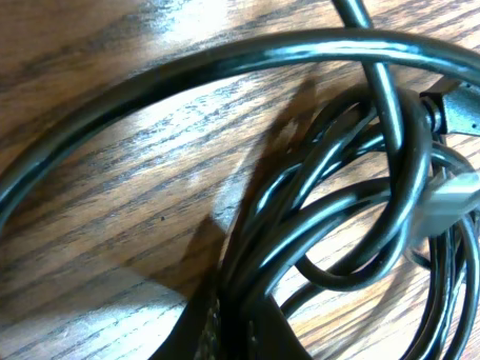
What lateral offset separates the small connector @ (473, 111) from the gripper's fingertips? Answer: To be in line with the small connector @ (473, 111), the fingertips should slide 0.052 m to the right.
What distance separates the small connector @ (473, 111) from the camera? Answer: The distance between the lens and the small connector @ (473, 111) is 0.074 m.
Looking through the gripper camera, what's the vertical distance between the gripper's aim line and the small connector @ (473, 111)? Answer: The up/down move of the end effector in its own frame that lines it up with the small connector @ (473, 111) is 0.052 m up.
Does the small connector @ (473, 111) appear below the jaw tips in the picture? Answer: No.
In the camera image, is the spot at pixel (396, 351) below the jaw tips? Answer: Yes.
